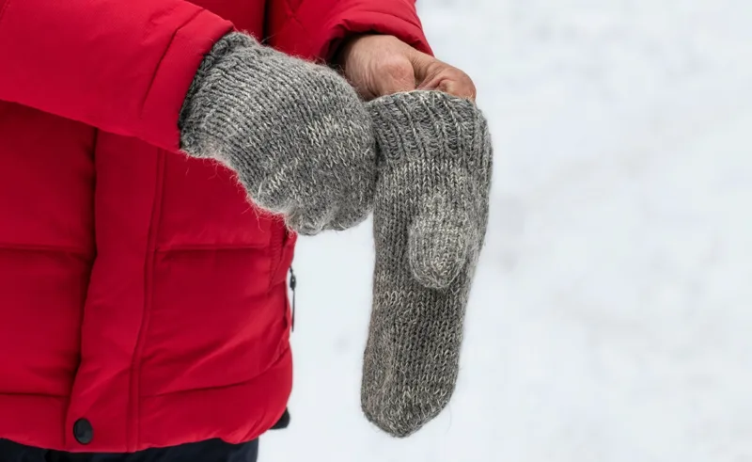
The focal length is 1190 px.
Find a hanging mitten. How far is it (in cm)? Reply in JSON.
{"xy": [423, 252], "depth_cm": 85.5}
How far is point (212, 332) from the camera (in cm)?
105.6
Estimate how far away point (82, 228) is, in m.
0.987
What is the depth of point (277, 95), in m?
0.840
